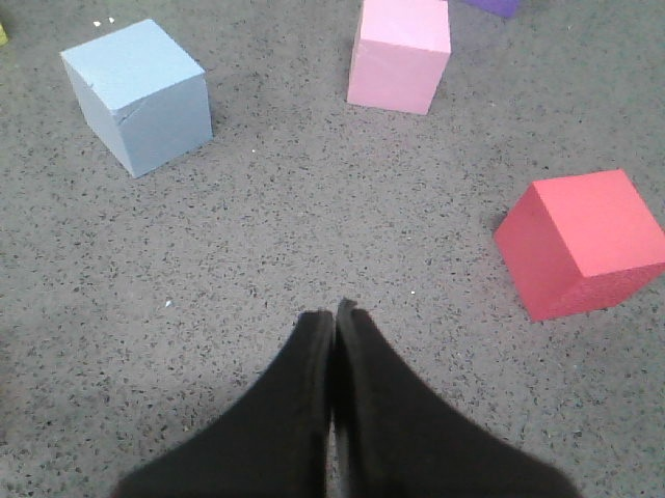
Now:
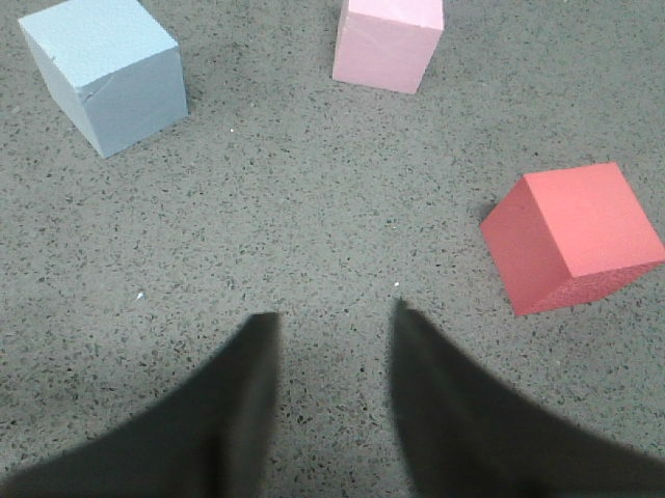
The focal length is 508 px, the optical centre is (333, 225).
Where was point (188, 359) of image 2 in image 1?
[213, 363]
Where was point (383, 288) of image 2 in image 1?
[400, 296]
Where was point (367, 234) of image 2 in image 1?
[383, 245]
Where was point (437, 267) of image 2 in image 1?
[453, 275]
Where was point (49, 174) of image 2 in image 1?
[84, 193]
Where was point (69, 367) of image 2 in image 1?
[101, 371]
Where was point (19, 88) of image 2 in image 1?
[57, 117]
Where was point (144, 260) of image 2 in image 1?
[172, 271]
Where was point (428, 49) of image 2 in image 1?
[437, 71]
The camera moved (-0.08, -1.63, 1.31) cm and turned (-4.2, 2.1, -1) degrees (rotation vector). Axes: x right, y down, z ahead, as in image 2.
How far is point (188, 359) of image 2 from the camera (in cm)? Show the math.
In image 1: (213, 363)
Lens distortion: small
Without the rotation = (213, 363) rotated by (4.2, -2.1, 1) degrees = (193, 323)
Parallax in y = 323 − 359 = -36 px
Pixels from centre = 323 − 225 = 98 px
Depth = (focal length × move down − pixels from centre × move ahead) ÷ parallax = (508 × (-1.63) − 98 × 1.31) ÷ (-36) = (-828.04 − 128.38) ÷ (-36) = -956.42 ÷ (-36) = 26.6 cm
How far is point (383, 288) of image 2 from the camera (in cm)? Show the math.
In image 1: (400, 296)
Lens distortion: small
Without the rotation = (400, 296) rotated by (4.2, -2.1, 1) degrees = (380, 259)
Parallax in y = 259 − 288 = -29 px
Pixels from centre = 259 − 225 = 34 px
Depth = (focal length × move down − pixels from centre × move ahead) ÷ parallax = (508 × (-1.63) − 34 × 1.31) ÷ (-29) = (-828.04 − 44.54) ÷ (-29) = -872.58 ÷ (-29) = 30.1 cm
